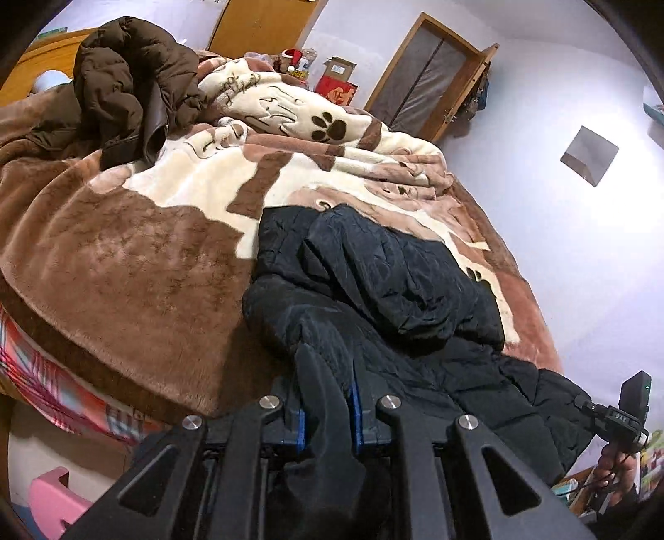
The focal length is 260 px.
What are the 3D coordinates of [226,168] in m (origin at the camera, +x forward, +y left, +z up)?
(0.496, 0.226, 0.261)

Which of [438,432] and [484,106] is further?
[484,106]

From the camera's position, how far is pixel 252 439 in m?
0.06

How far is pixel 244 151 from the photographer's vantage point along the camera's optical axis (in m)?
0.57

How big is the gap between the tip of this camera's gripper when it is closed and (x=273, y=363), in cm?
16.1

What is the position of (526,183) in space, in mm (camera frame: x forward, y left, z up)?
(1356, -1469, 759)

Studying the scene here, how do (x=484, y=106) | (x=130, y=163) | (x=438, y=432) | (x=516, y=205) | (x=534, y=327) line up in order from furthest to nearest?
(x=484, y=106) → (x=516, y=205) → (x=534, y=327) → (x=130, y=163) → (x=438, y=432)

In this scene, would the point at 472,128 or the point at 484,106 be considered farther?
the point at 472,128

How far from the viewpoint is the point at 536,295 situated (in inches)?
47.04

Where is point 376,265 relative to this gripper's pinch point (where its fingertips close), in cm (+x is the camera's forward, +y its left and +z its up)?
(19.4, -6.2, 6.1)

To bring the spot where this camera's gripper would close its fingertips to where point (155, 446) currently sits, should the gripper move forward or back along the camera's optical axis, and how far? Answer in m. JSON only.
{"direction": "back", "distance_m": 0.080}

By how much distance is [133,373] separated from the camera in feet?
0.62

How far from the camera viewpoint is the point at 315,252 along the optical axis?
12.45 inches

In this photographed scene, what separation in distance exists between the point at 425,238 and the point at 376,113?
2.83 m

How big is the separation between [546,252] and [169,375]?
1836 millimetres

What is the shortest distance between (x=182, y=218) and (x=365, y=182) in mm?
576

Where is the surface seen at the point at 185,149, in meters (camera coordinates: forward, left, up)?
(0.441, 0.316, 0.301)

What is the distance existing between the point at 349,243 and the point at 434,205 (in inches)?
28.34

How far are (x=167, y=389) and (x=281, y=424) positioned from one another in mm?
202

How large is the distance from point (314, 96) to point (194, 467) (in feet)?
3.11

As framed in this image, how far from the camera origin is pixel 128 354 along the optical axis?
0.645ft

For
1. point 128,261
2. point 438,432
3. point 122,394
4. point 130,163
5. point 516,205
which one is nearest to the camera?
point 438,432

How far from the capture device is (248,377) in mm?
247

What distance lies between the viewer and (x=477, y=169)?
189.5 cm

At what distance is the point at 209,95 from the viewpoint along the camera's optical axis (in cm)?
54.7

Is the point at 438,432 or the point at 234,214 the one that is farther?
the point at 234,214

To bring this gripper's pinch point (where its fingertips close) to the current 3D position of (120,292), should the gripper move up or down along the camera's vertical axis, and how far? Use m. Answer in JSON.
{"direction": "up", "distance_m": 0.027}
